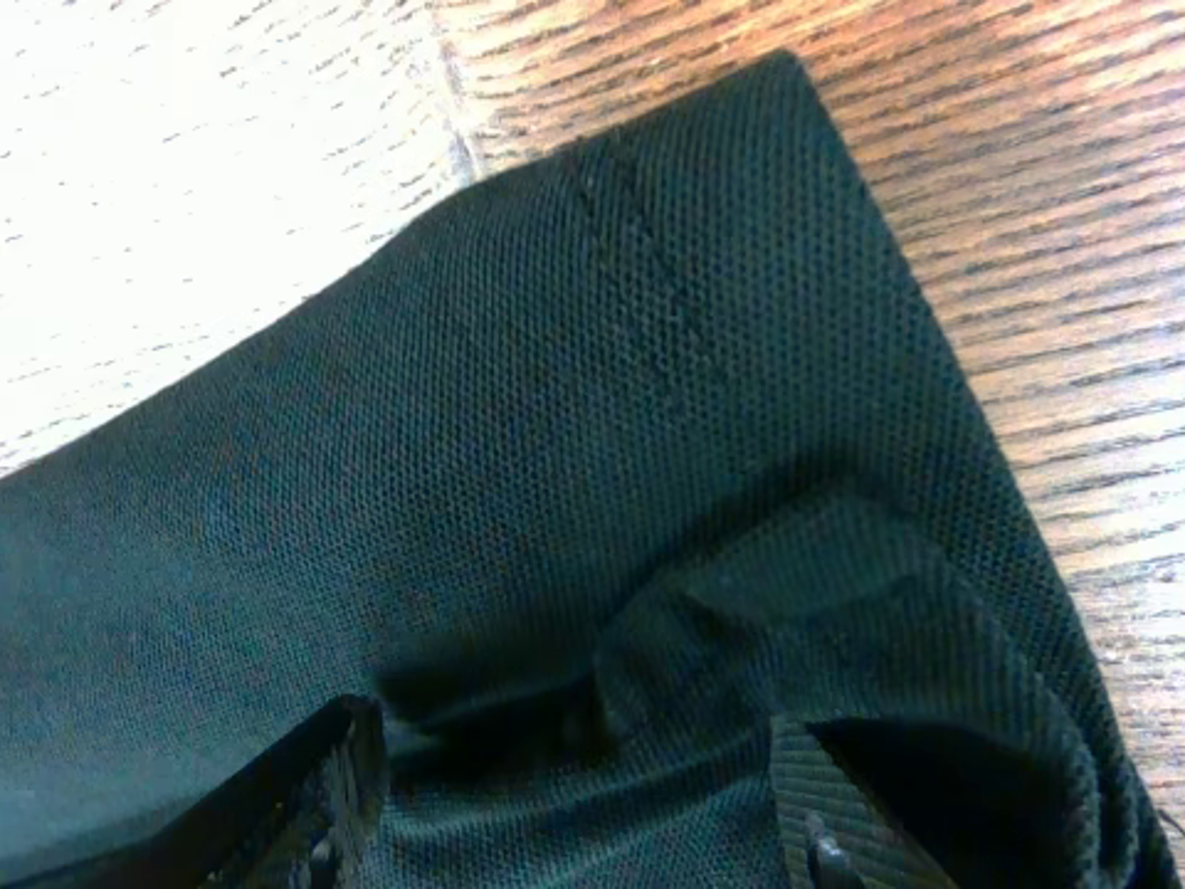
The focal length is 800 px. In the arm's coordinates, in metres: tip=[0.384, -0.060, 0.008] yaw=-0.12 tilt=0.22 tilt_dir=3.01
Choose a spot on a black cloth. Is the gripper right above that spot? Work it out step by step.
Black cloth: pixel (578, 497)
Where the gripper would land: (596, 677)
Error right in the picture ≈ -0.002 m
Error up in the picture ≈ 0.027 m
Picture right, in the arm's axes = (cos(yaw), sin(yaw)) = (cos(-0.12), sin(-0.12)) = (0.993, -0.120)
Picture up, in the arm's axes = (-sin(yaw), cos(yaw)) = (0.120, 0.993)
Move = error right × picture right + error up × picture up = -0.002 × (0.993, -0.120) + 0.027 × (0.120, 0.993) = (0.001, 0.027) m
Goal = tip + move = (0.384, -0.060) + (0.001, 0.027) = (0.385, -0.033) m
Length of the move = √(0.001² + 0.027²) = 0.027 m
Lined up (within 0.02 m)? 0.027 ≥ 0.02, so no
